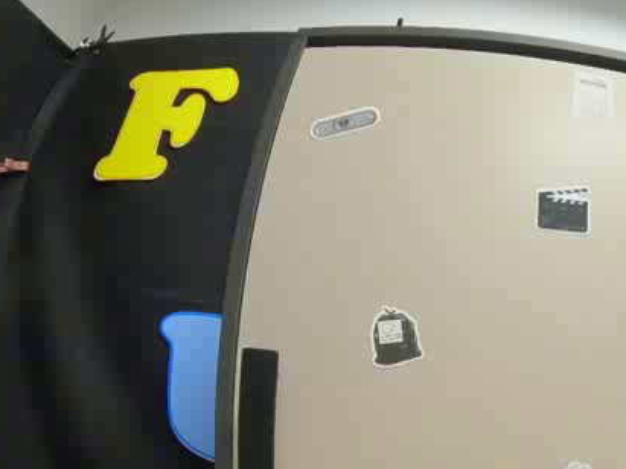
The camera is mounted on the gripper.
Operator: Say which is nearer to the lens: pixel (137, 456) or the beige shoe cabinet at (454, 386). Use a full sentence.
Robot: Of pixel (137, 456) and the beige shoe cabinet at (454, 386), the shallower in depth is the beige shoe cabinet at (454, 386).
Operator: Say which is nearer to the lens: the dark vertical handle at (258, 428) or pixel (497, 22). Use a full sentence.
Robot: Of the dark vertical handle at (258, 428) and pixel (497, 22), the shallower in depth is the dark vertical handle at (258, 428).
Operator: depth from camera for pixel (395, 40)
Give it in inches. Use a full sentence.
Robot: Pixel (395, 40) appears at a camera distance of 18.6 inches.
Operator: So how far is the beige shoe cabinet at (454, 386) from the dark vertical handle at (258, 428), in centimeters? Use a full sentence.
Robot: The distance from the beige shoe cabinet at (454, 386) to the dark vertical handle at (258, 428) is 17.0 centimeters.
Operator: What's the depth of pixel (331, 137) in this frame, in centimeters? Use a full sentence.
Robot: Looking through the camera, pixel (331, 137) is about 45.3 centimeters away.
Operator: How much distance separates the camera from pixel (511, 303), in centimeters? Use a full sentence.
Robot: The z-distance from the camera to pixel (511, 303) is 36.1 centimeters.
